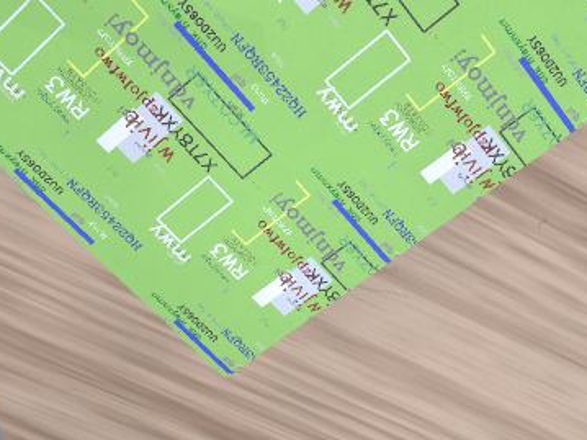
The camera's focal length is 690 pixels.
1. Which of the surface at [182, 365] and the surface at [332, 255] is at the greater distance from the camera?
The more distant is the surface at [182, 365].
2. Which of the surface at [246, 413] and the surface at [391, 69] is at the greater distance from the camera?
The more distant is the surface at [246, 413].
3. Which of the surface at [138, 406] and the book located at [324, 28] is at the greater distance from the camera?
The more distant is the surface at [138, 406].
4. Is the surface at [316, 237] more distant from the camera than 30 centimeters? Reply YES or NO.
NO.
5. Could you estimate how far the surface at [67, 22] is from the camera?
15.5 centimeters from the camera.
